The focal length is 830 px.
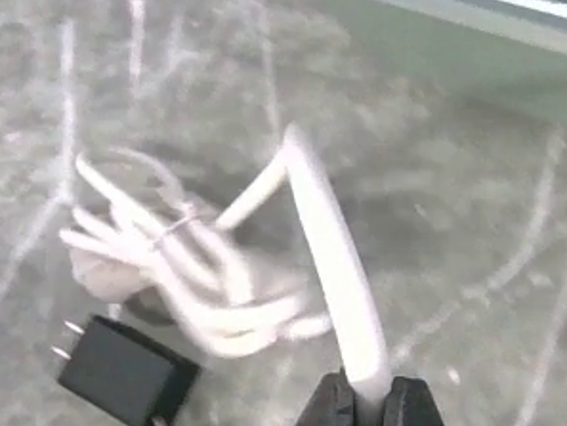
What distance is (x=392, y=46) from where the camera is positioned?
0.347 metres

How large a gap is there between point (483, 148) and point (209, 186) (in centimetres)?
13.2

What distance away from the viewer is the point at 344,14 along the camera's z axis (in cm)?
33.1

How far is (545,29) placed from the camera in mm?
251

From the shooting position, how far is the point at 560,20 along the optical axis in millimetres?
248

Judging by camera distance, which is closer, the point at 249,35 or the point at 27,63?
the point at 249,35

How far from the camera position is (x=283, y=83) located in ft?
1.345

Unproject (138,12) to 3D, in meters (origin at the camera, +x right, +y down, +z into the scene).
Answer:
(-0.072, -0.101, 0.452)

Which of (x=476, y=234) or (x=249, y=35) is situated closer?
(x=476, y=234)

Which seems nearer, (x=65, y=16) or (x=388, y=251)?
(x=388, y=251)

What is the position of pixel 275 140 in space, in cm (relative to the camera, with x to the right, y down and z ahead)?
(-0.2, -3.4, 40.2)

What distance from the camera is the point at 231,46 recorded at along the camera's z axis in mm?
426

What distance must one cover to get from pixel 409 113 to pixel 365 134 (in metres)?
0.022

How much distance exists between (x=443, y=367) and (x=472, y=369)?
0.040 ft

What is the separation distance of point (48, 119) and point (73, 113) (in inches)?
0.56

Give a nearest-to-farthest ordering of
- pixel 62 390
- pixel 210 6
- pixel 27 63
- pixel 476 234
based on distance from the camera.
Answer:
pixel 476 234
pixel 62 390
pixel 210 6
pixel 27 63

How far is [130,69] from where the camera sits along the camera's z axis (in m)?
0.443

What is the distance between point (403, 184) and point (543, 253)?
7.1 cm

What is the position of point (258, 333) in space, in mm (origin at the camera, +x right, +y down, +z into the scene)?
(-10, 54, 372)

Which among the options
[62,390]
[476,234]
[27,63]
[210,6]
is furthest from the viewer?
[27,63]

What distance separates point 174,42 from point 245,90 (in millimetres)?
49

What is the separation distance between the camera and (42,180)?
17.41 inches

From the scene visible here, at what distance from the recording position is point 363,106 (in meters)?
0.391
